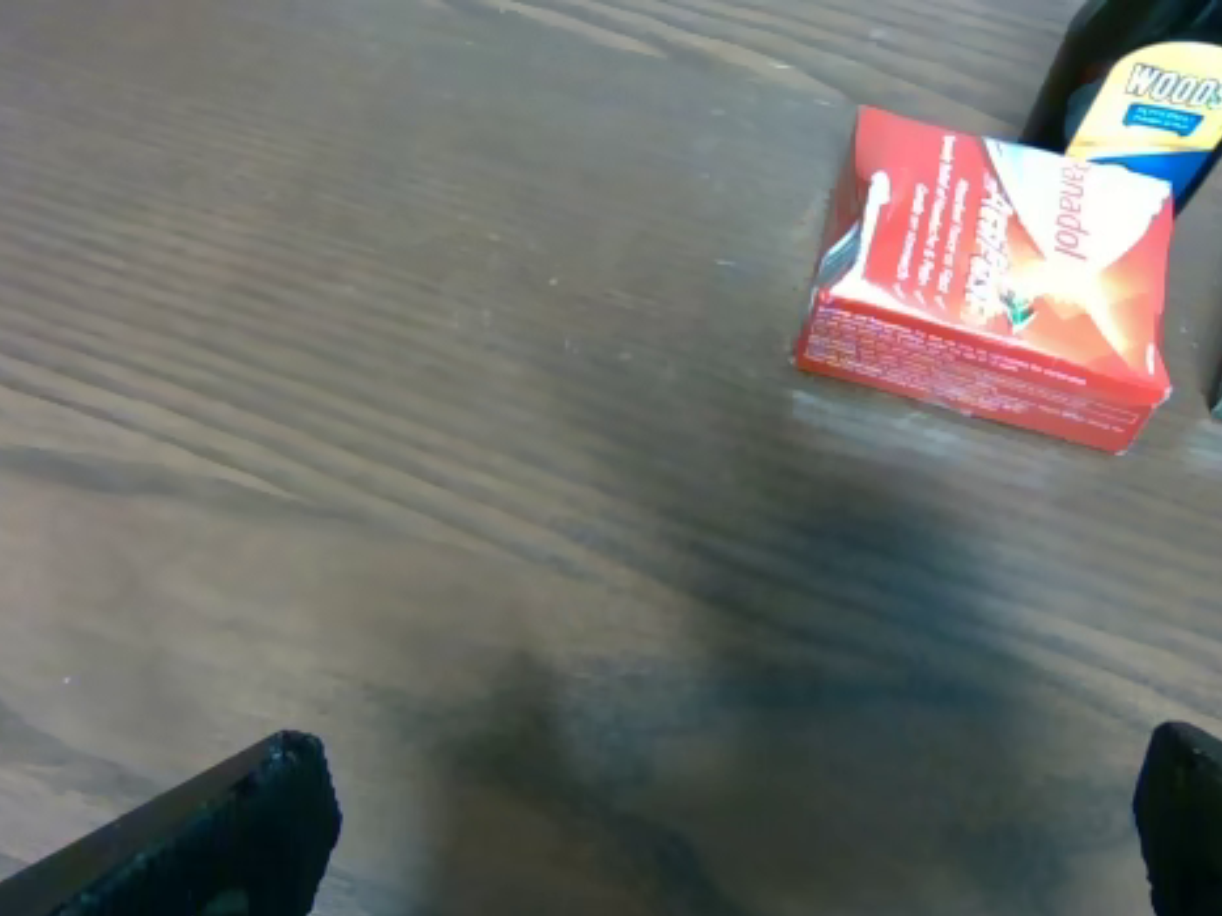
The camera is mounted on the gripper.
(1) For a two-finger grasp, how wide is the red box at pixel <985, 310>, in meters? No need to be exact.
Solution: Roughly 0.08 meters
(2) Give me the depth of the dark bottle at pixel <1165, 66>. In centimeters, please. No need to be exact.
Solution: Roughly 20 centimeters
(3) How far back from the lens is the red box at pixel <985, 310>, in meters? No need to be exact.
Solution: Roughly 0.20 meters
